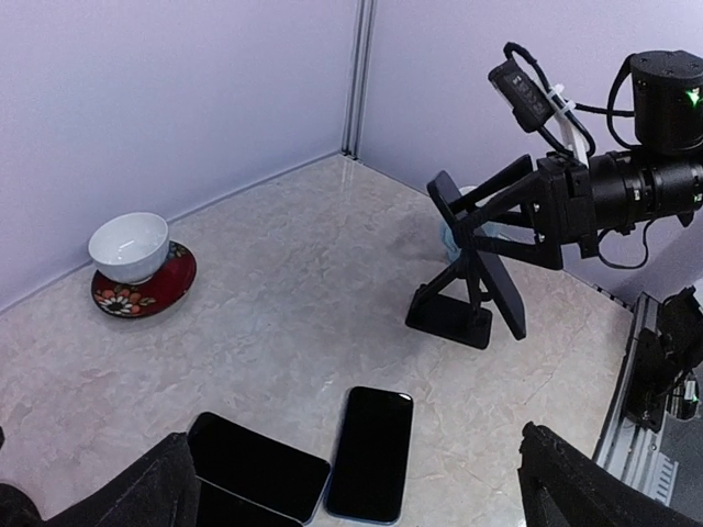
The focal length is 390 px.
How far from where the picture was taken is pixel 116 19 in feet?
1.272

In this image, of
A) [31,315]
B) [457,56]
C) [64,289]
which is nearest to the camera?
[31,315]

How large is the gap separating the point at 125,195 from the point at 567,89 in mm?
758

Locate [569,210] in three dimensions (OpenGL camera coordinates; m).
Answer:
(0.141, 0.035, -0.224)

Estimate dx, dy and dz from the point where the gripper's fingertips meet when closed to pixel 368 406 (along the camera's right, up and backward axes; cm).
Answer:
(1.6, -10.0, -29.8)

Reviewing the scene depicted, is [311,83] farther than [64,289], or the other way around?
[311,83]

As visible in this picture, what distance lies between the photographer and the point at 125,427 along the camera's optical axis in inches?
13.39

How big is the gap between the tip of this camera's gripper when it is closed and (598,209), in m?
0.239

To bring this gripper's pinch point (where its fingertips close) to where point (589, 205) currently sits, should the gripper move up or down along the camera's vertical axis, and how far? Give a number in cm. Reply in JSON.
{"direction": "up", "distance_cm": 8.9}

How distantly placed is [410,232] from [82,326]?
0.532 metres

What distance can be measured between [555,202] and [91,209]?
0.609 m

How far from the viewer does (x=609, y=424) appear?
0.391 meters

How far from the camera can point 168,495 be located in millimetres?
78

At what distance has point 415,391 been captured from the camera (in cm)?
42.2

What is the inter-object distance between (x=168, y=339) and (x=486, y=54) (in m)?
0.697

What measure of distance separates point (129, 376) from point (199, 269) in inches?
7.71

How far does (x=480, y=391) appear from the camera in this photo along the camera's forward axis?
427mm

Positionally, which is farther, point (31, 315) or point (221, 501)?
point (31, 315)

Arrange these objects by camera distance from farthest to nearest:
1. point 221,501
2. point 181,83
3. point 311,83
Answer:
point 311,83, point 181,83, point 221,501

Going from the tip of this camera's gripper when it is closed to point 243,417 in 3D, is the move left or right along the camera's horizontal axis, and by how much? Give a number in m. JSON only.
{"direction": "left", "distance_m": 0.116}

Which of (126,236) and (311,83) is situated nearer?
(126,236)

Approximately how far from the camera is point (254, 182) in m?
0.766

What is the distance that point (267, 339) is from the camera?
0.457 meters

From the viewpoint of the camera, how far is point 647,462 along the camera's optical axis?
0.340 metres

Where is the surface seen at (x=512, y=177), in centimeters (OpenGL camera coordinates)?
(13.8, 7.5, -31.1)

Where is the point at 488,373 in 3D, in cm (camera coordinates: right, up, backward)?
(16.7, -13.5, -44.6)

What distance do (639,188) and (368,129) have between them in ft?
2.393
